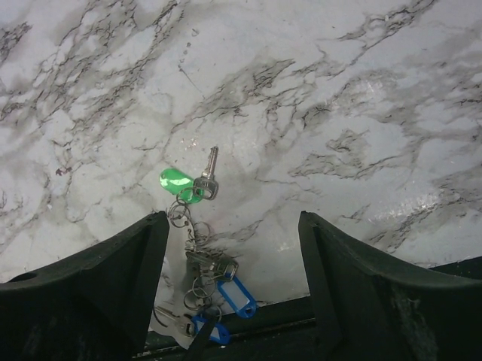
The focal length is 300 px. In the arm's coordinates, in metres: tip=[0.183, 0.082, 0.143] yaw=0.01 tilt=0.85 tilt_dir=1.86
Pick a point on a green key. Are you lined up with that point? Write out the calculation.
Green key: pixel (177, 183)
Where the gripper would land if lowered vertically: (280, 194)
Offset right in the image ≈ -0.104 m
Offset up in the image ≈ 0.011 m
Image right, in the arm's axes = (cos(yaw), sin(yaw)) = (cos(0.01), sin(0.01)) = (1.000, 0.010)
Image up, in the arm's axes = (-sin(yaw), cos(yaw)) = (-0.010, 1.000)
Move = offset right × image right + offset up × image up = -0.104 × (1.000, 0.010) + 0.011 × (-0.010, 1.000) = (-0.104, 0.010) m
New position = tip + move = (0.183, 0.082) + (-0.104, 0.010) = (0.079, 0.092) m
Length of the move = √((-0.104)² + 0.010²) = 0.104 m
Lined up (within 0.02 m)? 0.104 ≥ 0.02, so no
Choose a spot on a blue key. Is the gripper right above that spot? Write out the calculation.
Blue key: pixel (235, 295)
Where the gripper would land if lowered vertically: (280, 194)
Offset right in the image ≈ -0.046 m
Offset up in the image ≈ -0.103 m
Image right, in the arm's axes = (cos(yaw), sin(yaw)) = (cos(0.01), sin(0.01)) = (1.000, 0.010)
Image up, in the arm's axes = (-sin(yaw), cos(yaw)) = (-0.010, 1.000)
Move = offset right × image right + offset up × image up = -0.046 × (1.000, 0.010) + (-0.103) × (-0.010, 1.000) = (-0.045, -0.103) m
New position = tip + move = (0.183, 0.082) + (-0.045, -0.103) = (0.138, -0.021) m
Length of the move = √((-0.045)² + (-0.103)²) = 0.112 m
Lined up (within 0.02 m)? 0.112 ≥ 0.02, so no
